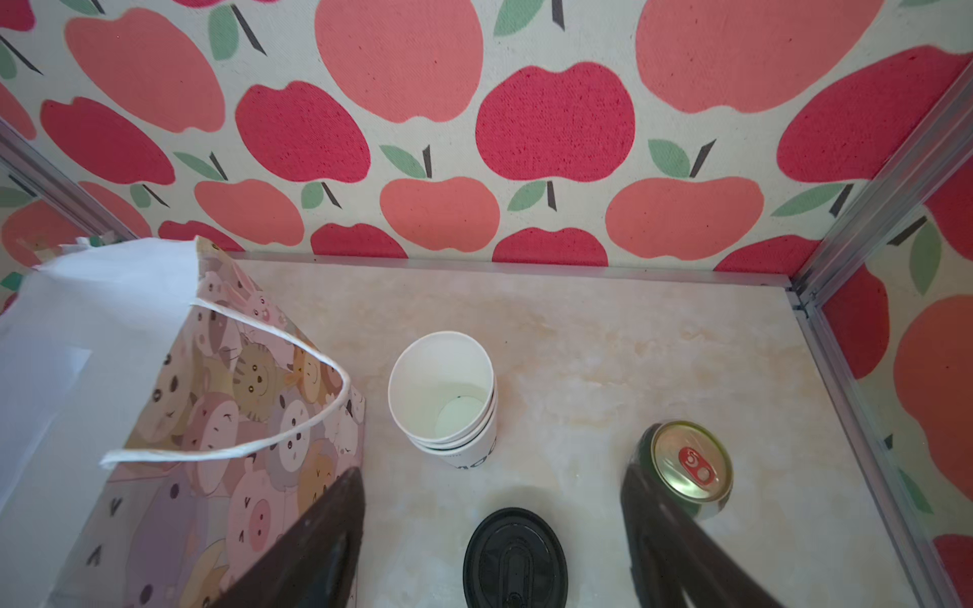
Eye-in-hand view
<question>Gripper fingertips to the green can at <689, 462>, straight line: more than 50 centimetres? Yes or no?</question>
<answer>no</answer>
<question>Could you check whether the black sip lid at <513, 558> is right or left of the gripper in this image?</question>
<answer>right</answer>
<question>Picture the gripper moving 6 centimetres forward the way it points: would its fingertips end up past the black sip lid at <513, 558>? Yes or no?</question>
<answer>no</answer>
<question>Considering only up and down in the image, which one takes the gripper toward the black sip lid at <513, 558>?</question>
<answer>down</answer>
